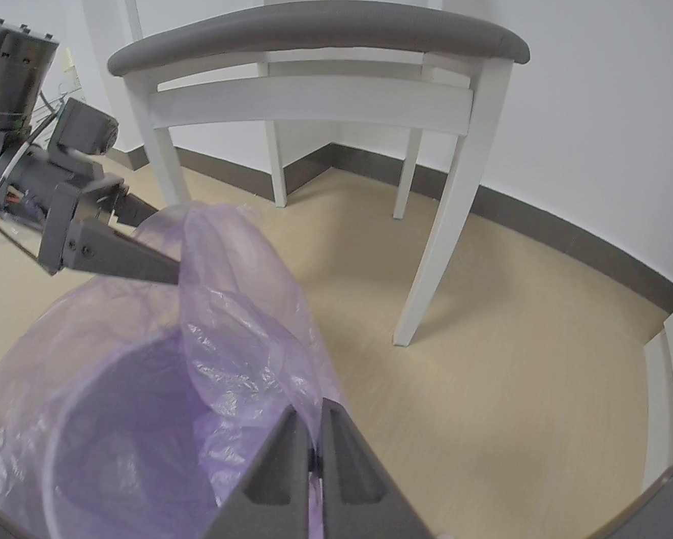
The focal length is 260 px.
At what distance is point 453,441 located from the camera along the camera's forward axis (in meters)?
0.336

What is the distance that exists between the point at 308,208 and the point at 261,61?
390 mm

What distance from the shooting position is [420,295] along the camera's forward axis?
350 mm

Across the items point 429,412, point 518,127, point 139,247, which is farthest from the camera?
point 518,127

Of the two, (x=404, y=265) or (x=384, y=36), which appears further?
(x=404, y=265)

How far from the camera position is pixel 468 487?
0.287m

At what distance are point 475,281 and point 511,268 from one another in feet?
0.408

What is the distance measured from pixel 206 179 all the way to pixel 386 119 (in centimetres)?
84.8

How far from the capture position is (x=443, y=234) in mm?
278

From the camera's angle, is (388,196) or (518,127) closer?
(518,127)

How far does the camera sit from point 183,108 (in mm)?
207

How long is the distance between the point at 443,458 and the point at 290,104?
0.470 metres

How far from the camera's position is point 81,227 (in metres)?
0.097

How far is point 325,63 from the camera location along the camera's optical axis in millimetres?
443

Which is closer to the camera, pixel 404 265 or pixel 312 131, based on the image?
pixel 404 265

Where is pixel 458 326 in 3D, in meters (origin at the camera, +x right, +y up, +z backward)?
(0.231, -0.107, -0.475)

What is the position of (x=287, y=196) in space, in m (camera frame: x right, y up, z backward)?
(-0.146, 0.219, -0.766)

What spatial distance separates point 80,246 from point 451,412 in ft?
1.551

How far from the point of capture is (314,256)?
59.3 cm

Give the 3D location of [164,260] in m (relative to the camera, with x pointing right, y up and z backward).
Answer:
(-0.097, 0.005, -0.130)

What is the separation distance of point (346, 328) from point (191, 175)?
33.45 inches

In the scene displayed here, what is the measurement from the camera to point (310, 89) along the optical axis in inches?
7.54

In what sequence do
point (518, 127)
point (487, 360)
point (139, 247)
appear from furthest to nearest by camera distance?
point (518, 127) → point (487, 360) → point (139, 247)
